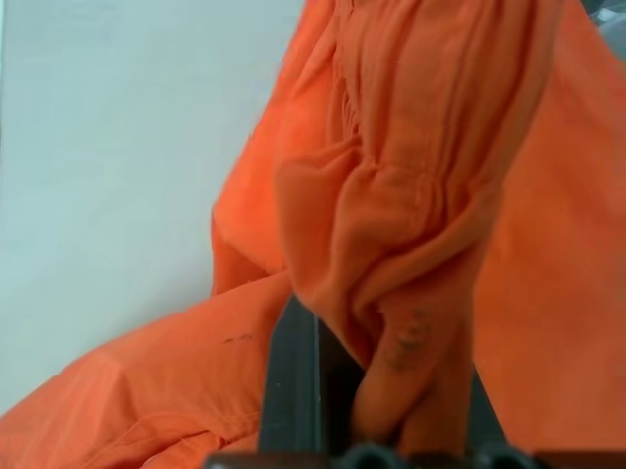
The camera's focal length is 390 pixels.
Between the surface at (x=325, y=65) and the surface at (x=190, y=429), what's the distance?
A string stretched from the surface at (x=325, y=65) to the surface at (x=190, y=429) would measure 4.3 inches.

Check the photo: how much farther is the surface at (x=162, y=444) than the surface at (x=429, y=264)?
Along the optical axis, the surface at (x=162, y=444) is offset behind the surface at (x=429, y=264) by 1.7 inches.

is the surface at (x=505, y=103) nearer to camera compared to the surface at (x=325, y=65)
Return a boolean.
True

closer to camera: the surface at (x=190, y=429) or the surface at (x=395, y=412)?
When the surface at (x=190, y=429) and the surface at (x=395, y=412) are compared by distance to the camera, the closer is the surface at (x=395, y=412).

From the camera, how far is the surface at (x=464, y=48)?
Seen from the camera, the surface at (x=464, y=48) lies at a depth of 2.5 inches.

